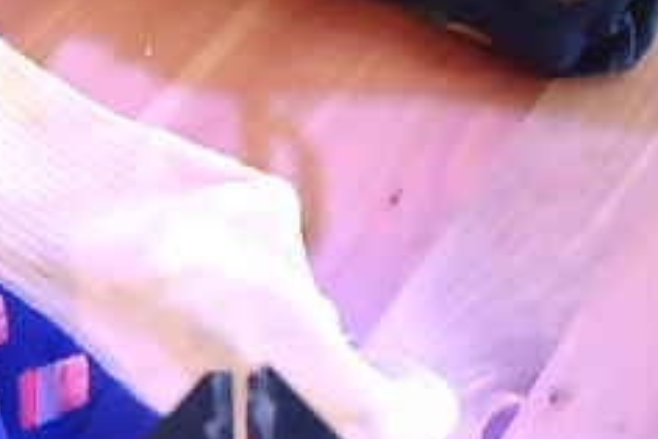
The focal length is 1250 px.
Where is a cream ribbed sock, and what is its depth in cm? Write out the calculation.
Location: (154, 245)
Edge pixels: (89, 345), (210, 150)
Size in the image = sqrt((210 - 89)**2 + (345 - 150)**2) = 229 px
Actual size ~ 6.5 cm
Distance = focal length * actual size / size in the image = 1250 * 6.5 / 229 = 35.5 cm
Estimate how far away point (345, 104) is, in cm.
39.0
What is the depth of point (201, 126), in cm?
38.0
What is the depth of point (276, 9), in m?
0.405
